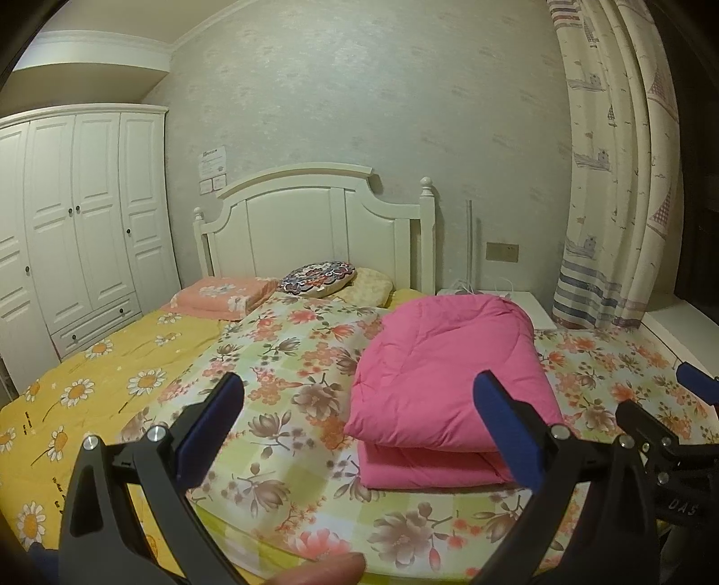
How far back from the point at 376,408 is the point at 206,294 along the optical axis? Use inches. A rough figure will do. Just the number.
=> 42
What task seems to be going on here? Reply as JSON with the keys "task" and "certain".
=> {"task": "tidying or folding bedding", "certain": false}
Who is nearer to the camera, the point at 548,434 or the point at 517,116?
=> point at 548,434
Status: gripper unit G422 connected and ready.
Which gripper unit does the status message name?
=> The status message names gripper unit G422.
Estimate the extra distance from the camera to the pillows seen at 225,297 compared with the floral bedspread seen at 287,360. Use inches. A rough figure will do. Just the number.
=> 31
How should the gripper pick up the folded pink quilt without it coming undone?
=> Grip several of its layers together and lift slowly, supporting it from below so that it stays folded.
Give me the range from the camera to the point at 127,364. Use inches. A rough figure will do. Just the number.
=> 33
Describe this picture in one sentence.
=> Dark gripper jaws with blue pads reach over a bed with flowery covers and a folded pink quilt, in a bedroom with a white wardrobe, a white headboard and curtains patterned with sailing boats.
